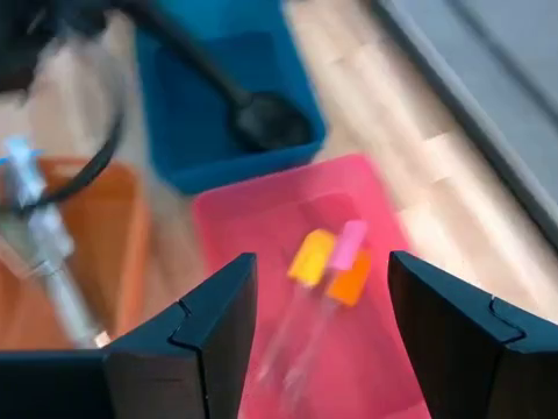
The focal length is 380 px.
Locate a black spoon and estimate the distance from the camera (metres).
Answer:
[256,116], 0.439 metres

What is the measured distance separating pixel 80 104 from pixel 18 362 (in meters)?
0.526

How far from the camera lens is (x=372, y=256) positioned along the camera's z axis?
0.407 metres

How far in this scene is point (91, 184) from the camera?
0.407m

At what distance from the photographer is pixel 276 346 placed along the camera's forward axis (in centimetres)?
37.4

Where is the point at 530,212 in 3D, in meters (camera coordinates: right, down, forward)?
(0.294, 0.003, 0.426)

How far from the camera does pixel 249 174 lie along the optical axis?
1.337 feet

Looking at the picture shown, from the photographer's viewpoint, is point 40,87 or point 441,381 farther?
point 40,87

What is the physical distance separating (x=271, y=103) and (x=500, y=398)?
16.51 inches

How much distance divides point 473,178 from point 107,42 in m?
0.520

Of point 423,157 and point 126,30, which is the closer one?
point 423,157

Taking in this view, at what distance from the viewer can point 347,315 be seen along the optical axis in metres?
0.388

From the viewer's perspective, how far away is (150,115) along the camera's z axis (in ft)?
1.378

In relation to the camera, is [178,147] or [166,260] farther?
[178,147]

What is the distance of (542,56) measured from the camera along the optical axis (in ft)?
5.573

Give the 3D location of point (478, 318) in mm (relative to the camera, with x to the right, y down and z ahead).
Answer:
(36, 20, 67)

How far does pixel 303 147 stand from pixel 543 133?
5.179 feet

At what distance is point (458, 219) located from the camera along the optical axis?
1.417ft
